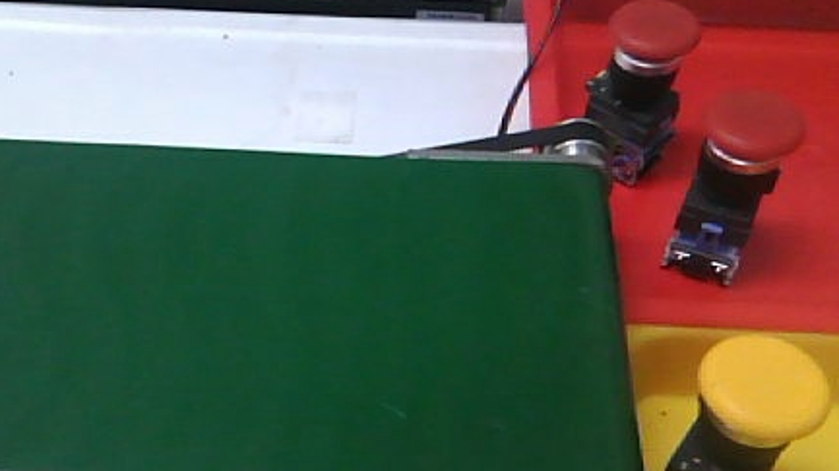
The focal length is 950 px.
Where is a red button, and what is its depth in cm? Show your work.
Location: (653, 28)
Opposite edges: (611, 30), (698, 30)
Size in the image = 698 - 611 = 87 px
Real size ~ 3.5 cm
Depth = focal length * real size / size in the image = 950 * 3.5 / 87 = 38.2 cm
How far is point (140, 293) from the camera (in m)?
0.332
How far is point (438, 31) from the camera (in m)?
0.536
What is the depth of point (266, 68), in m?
0.521
